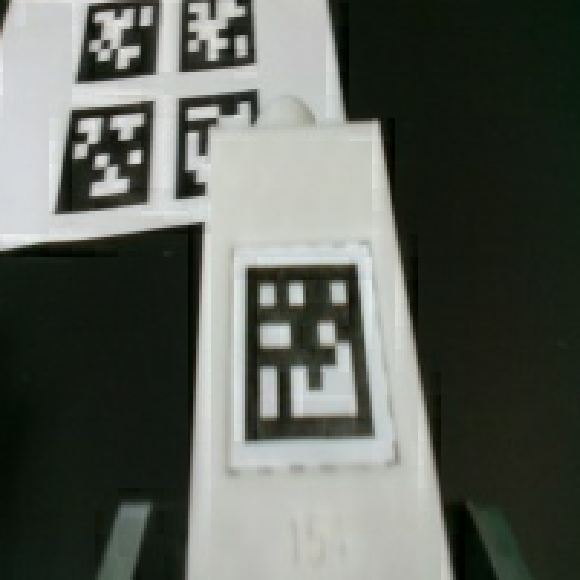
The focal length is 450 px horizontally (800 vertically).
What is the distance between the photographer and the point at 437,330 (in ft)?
0.714

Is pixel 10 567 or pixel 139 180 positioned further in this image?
pixel 139 180

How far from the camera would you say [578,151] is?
264mm

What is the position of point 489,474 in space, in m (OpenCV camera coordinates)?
(0.083, 0.043, 0.191)

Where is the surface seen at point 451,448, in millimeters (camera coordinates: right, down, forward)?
(69, 38, 195)

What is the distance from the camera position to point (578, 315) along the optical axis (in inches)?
8.73

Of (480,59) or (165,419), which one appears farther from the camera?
(480,59)

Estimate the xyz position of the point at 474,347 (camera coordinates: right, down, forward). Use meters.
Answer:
(0.086, 0.015, 0.214)

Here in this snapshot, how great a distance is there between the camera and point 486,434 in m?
0.198

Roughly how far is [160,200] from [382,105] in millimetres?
135

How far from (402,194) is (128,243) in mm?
146

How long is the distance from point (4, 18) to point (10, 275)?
137 mm

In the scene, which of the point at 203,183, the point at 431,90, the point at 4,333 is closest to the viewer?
the point at 4,333

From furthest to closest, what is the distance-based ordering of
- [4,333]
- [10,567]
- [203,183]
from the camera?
[203,183]
[4,333]
[10,567]

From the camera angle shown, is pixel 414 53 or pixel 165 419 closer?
pixel 165 419

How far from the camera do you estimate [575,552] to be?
180 millimetres

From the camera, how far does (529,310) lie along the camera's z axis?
223mm

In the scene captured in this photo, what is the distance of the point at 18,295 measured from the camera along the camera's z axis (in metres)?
0.221

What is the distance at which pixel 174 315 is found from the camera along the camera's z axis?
0.716 ft

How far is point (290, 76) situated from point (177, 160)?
7.7cm

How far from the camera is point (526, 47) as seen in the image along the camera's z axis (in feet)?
0.985

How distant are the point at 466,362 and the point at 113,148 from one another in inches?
7.80
